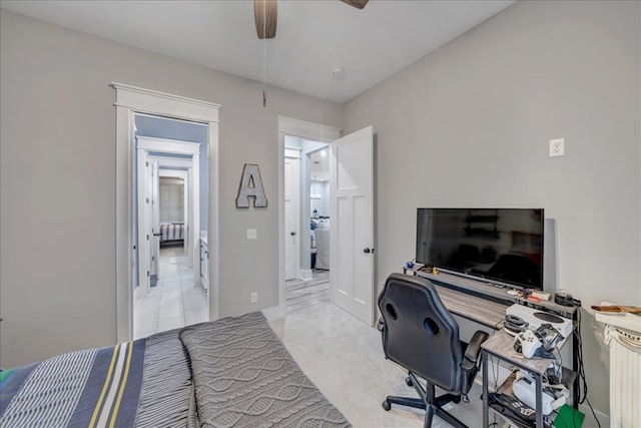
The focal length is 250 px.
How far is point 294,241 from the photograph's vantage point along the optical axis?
4.76 m

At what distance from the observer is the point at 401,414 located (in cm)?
167

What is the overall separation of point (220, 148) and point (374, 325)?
2658 millimetres

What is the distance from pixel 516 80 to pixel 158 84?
3.11 m

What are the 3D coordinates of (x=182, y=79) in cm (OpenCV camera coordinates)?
(-142, -138, 253)

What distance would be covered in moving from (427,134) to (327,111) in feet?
5.13

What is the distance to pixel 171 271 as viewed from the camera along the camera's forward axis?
17.4 ft

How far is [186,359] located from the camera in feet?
4.08

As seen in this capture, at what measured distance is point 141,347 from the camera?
1347 mm

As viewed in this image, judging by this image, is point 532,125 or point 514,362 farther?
point 532,125

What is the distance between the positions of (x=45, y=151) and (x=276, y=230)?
2.13 m

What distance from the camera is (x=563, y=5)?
5.29 feet

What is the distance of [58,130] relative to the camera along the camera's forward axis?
6.68 ft

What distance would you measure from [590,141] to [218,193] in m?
3.03

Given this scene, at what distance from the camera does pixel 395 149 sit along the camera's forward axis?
9.27 feet

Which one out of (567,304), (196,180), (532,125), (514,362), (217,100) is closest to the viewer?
(514,362)

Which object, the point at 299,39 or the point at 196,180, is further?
the point at 196,180

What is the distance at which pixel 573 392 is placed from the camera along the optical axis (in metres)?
1.51

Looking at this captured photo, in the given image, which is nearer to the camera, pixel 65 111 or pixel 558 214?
pixel 558 214

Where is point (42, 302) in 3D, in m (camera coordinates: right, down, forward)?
(-2.23, 0.71, 1.98)

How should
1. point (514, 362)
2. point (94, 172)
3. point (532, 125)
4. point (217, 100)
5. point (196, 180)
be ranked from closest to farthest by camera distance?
point (514, 362) < point (532, 125) < point (94, 172) < point (217, 100) < point (196, 180)

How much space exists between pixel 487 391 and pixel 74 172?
3.31 metres

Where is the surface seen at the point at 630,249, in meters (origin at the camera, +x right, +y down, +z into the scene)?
(1.75, 0.20, 1.39)
